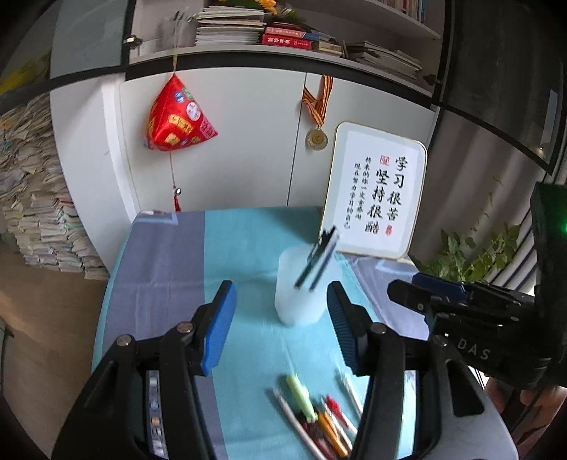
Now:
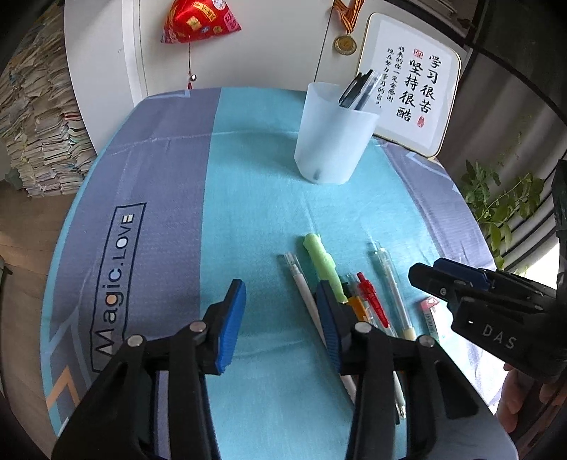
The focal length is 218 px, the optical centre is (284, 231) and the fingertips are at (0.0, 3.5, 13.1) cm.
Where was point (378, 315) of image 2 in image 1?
[341, 421]
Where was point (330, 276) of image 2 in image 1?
[305, 404]
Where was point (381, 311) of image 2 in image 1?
[343, 419]
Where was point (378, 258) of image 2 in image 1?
[343, 382]
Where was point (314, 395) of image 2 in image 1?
out of view
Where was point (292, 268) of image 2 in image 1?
[279, 399]
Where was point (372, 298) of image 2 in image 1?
[337, 412]
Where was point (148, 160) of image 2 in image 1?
[155, 308]
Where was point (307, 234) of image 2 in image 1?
[288, 373]
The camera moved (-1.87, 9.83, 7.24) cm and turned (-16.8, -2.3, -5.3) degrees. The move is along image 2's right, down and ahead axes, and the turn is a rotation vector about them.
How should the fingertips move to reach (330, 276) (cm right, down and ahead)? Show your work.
Same point in image 1: (305, 404)
Lens distortion: too large to triangulate
Estimated depth ≈ 15.7 cm
Right of the camera ≈ 3.4 cm
Down from the camera ≈ 3.4 cm
Offset = (right, down, depth) - fingertips = (3.4, 3.4, 15.7) - (0.0, 3.5, 13.1) = (3.4, -0.1, 2.6) cm
Is that point where the fingertips would close? no
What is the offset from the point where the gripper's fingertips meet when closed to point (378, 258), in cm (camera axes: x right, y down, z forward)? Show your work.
Same point in image 1: (343, 382)
Lens distortion: too large to triangulate
Estimated depth ≈ 19.0 cm
Right of the camera ≈ 8.8 cm
Down from the camera ≈ 2.6 cm
Offset = (right, down, depth) - fingertips = (8.8, 2.6, 19.0) - (0.0, 3.5, 13.1) = (8.8, -0.9, 5.9) cm
Is that point where the fingertips would close? no
